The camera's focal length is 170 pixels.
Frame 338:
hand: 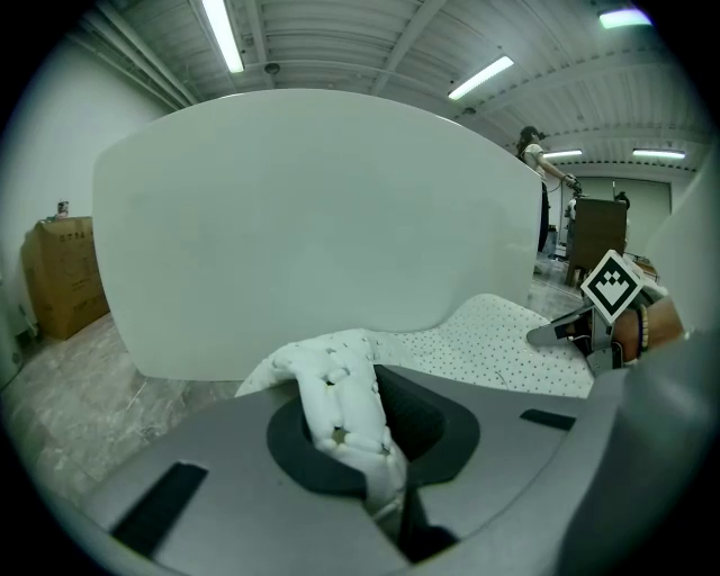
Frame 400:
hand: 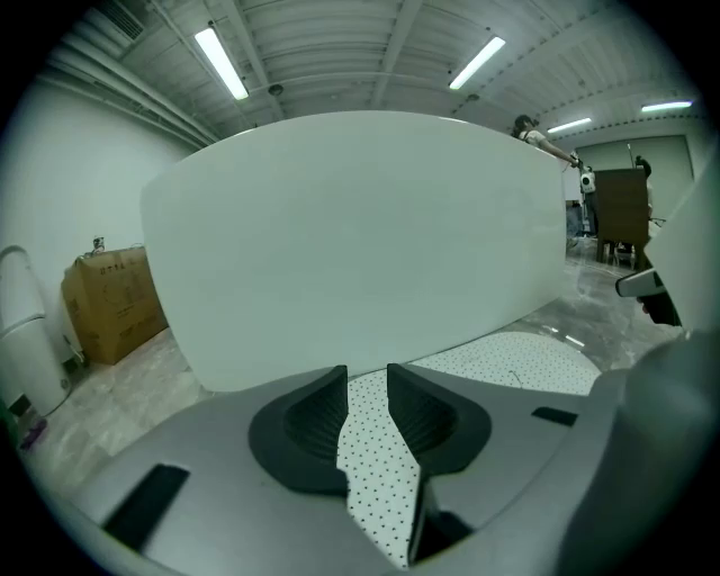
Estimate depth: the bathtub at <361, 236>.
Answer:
0.313 m or so.
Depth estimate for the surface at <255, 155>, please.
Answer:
0.239 m, roughly.
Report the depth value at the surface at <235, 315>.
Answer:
Around 0.311 m.
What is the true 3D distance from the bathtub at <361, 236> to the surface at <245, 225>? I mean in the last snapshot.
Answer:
Best guess: 0.222 m.
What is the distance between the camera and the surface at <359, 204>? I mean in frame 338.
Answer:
The camera is 0.284 m from the surface at <359, 204>.
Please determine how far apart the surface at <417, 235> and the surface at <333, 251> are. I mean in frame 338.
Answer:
Best guess: 0.169 m.
